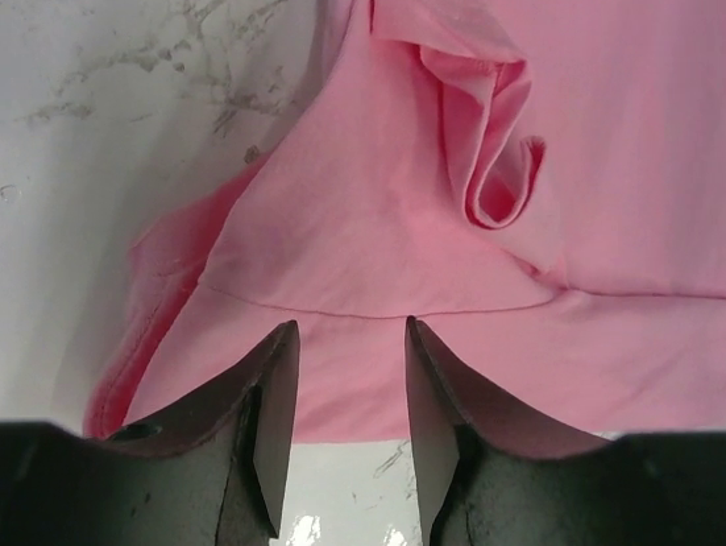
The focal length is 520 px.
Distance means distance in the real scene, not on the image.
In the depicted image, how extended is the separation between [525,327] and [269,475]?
0.669ft

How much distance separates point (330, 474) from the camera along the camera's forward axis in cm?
23.4

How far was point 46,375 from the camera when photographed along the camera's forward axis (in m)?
0.161

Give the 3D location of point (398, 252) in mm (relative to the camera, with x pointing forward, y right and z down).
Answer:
(200, 14, -8)

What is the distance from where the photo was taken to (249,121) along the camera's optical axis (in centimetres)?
17.7

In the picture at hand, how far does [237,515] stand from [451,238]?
0.159 meters

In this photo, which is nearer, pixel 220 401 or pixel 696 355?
pixel 220 401

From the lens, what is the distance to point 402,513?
0.872 feet

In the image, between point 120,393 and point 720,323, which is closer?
point 120,393

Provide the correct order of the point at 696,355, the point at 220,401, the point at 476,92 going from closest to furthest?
the point at 220,401 → the point at 476,92 → the point at 696,355

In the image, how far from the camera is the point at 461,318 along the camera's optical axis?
0.243 meters

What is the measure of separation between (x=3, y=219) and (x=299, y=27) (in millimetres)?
113

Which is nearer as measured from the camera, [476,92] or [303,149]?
[303,149]

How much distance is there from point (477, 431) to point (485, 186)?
148 mm

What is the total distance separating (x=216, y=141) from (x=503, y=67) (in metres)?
0.101

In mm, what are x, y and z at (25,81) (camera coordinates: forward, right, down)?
(141, -94, -53)

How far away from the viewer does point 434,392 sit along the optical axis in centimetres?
9.3

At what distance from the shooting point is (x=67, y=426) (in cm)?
16.8

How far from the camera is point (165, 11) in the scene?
0.155 meters

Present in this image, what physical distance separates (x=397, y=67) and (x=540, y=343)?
17.4 cm

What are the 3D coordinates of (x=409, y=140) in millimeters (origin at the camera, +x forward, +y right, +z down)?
(191, 17, -49)

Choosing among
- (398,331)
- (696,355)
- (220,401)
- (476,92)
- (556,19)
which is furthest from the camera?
(696,355)

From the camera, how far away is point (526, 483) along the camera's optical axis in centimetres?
4.5
